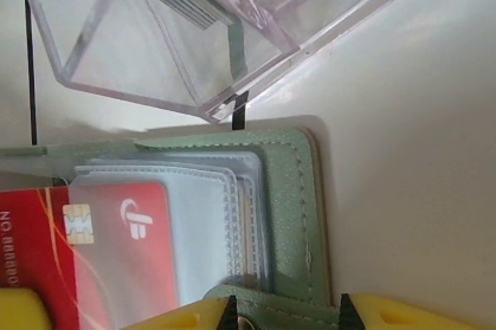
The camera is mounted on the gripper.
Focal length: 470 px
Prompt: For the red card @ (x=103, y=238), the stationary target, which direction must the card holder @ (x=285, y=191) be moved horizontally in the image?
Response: Left.

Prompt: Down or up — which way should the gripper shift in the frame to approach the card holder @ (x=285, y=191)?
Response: Up.

